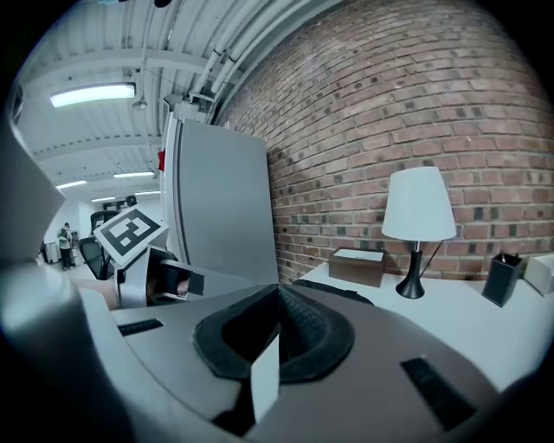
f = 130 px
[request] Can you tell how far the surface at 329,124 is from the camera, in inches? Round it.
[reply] I'd say 20 inches.
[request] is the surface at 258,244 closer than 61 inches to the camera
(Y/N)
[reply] Y.
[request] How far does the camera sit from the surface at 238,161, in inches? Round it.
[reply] 25 inches.
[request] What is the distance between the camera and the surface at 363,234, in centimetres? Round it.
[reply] Approximately 49 centimetres.
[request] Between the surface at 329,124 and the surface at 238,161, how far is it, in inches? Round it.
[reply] Roughly 19 inches in a straight line.
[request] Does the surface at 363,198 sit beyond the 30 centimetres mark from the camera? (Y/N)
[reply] Y.
